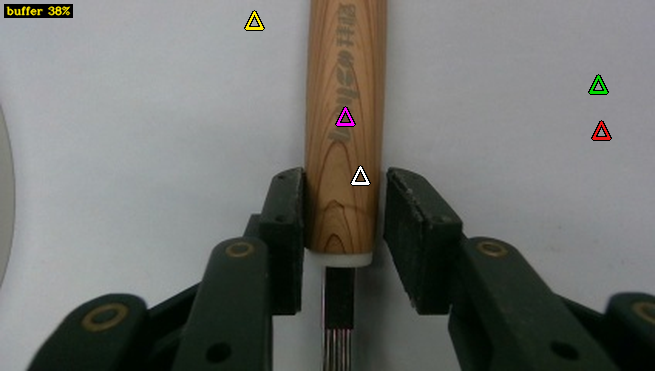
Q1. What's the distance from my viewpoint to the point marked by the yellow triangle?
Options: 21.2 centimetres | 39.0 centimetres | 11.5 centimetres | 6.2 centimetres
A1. 11.5 centimetres

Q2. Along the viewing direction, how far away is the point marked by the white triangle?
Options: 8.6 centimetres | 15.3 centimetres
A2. 8.6 centimetres

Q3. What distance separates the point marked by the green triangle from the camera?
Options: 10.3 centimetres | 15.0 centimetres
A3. 10.3 centimetres

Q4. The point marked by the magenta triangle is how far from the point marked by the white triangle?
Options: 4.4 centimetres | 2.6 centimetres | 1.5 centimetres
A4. 1.5 centimetres

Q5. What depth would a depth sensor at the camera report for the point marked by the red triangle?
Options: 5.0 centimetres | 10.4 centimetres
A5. 10.4 centimetres

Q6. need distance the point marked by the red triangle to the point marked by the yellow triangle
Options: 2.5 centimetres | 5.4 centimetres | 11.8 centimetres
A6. 11.8 centimetres

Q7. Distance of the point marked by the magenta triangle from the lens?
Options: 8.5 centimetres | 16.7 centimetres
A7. 8.5 centimetres

